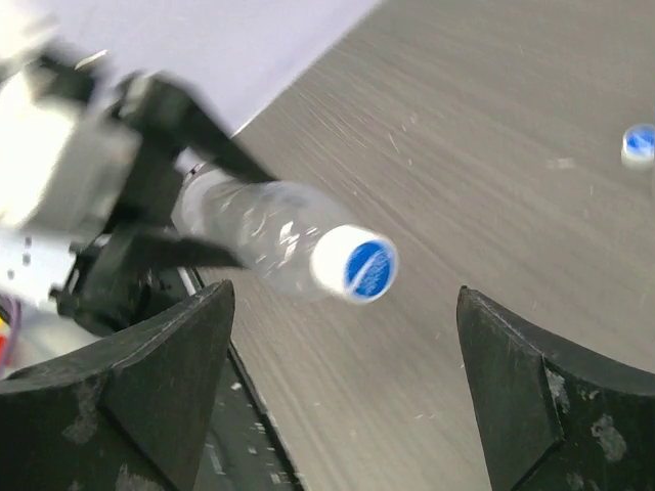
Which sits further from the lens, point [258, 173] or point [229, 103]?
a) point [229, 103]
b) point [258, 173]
a
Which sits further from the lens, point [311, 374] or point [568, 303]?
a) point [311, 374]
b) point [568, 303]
a
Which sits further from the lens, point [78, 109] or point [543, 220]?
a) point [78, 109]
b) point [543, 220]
b
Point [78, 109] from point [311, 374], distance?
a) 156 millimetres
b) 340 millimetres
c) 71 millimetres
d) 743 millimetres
b
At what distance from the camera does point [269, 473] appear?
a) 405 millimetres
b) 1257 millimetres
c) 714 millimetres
a
